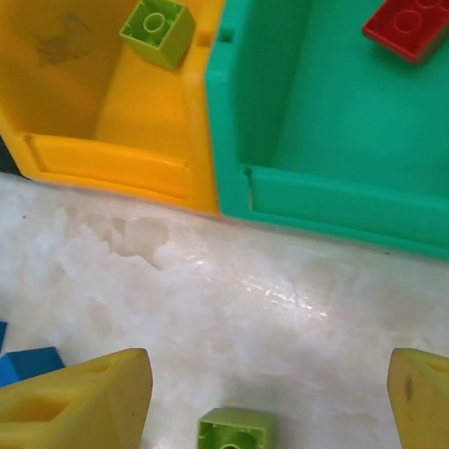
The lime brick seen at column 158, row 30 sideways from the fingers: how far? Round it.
Just about 6 centimetres left.
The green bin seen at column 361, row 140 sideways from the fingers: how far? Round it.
Just about 5 centimetres right.
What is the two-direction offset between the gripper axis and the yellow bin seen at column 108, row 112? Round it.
Shift 10 centimetres left and 4 centimetres up.
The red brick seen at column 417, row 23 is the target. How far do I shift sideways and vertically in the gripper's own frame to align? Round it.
Go 7 centimetres right and 8 centimetres up.
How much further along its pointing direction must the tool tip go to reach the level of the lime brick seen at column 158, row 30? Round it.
17 centimetres ahead.
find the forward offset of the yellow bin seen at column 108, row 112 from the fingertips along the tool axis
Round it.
The yellow bin seen at column 108, row 112 is 17 centimetres ahead.
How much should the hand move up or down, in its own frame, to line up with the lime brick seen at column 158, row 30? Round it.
The gripper should go 8 centimetres up.
